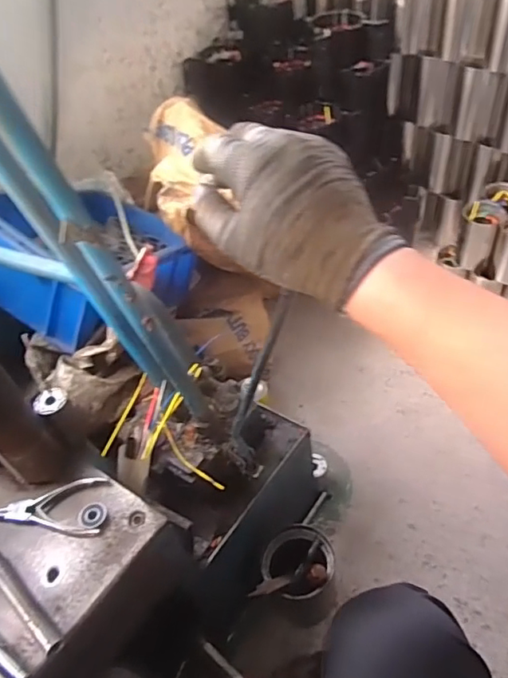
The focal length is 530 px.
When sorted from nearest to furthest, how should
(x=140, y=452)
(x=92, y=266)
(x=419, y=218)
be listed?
1. (x=92, y=266)
2. (x=140, y=452)
3. (x=419, y=218)

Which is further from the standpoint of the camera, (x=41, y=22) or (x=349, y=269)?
(x=41, y=22)

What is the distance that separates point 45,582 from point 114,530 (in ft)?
0.283

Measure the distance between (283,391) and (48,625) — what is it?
0.790 meters

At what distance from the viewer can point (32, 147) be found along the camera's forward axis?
50.8cm

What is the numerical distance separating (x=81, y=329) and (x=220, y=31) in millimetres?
978

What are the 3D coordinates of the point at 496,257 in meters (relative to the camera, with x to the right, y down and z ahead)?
(0.564, -0.186, 1.211)

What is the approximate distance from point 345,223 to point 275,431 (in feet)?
1.868

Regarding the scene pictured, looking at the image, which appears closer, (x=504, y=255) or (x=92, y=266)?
(x=92, y=266)

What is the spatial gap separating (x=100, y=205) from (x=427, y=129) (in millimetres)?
845

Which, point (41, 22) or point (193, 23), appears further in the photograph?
point (193, 23)

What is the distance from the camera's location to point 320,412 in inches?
46.85

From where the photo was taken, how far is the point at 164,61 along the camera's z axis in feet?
4.390

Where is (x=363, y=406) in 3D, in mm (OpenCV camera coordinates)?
(251, 156, 1179)

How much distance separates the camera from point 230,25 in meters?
1.427

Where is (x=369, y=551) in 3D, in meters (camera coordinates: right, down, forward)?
(0.219, 0.402, 0.947)

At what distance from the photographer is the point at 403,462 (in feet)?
3.436

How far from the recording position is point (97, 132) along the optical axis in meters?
1.257

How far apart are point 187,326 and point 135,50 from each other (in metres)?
0.628

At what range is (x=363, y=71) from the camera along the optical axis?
1.277 metres

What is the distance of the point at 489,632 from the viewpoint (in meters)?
0.834

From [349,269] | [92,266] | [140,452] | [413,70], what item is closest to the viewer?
[349,269]

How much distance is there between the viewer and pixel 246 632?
0.882 meters
